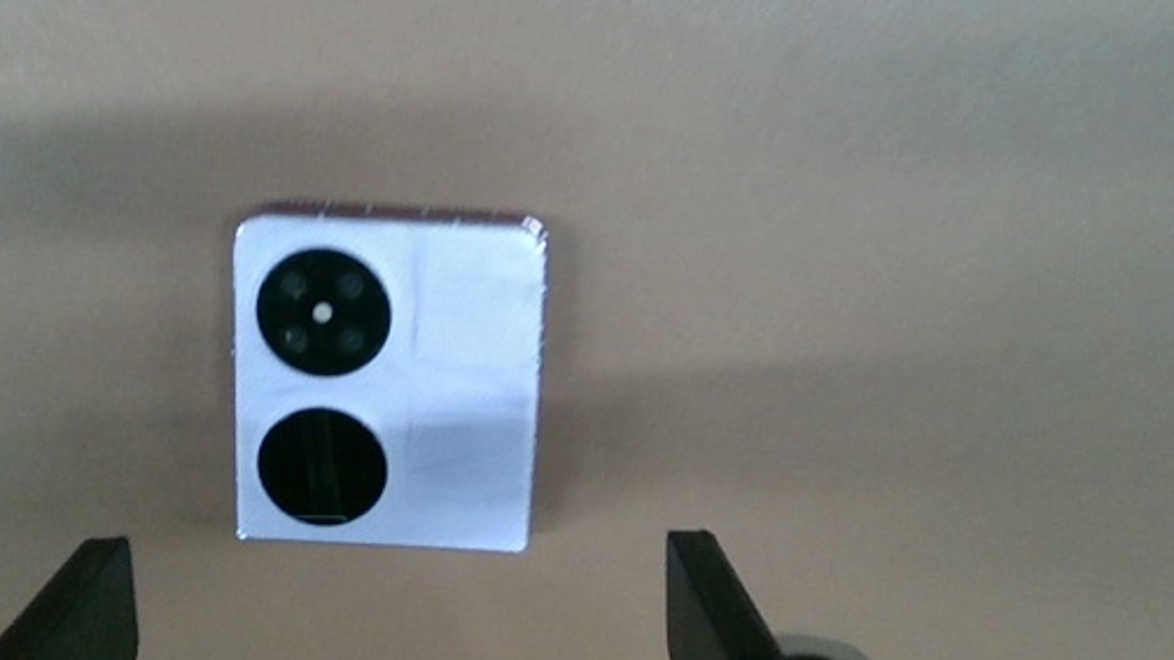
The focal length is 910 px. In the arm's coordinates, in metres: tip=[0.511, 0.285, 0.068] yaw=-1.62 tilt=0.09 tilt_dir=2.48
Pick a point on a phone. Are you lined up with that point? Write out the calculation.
Phone: at (386, 320)
Where the gripper would land: (424, 426)
Gap right in the image: about -0.008 m
Gap up in the image: about 0.027 m
Image right, in the arm's axes = (cos(yaw), sin(yaw)) = (cos(-1.62), sin(-1.62)) = (-0.049, -0.999)
Image up, in the arm's axes = (-sin(yaw), cos(yaw)) = (0.999, -0.049)
Move = gap right * image right + gap up * image up = -0.008 * (-0.049, -0.999) + 0.027 * (0.999, -0.049) = (0.027, 0.007) m
Goal = tip + move = (0.511, 0.285) + (0.027, 0.007) = (0.538, 0.292) m
Length of the move = sqrt(0.027^2 + 0.007^2) = 0.028 m
Lined up (within 0.02 m)? 0.028 >= 0.02, so no
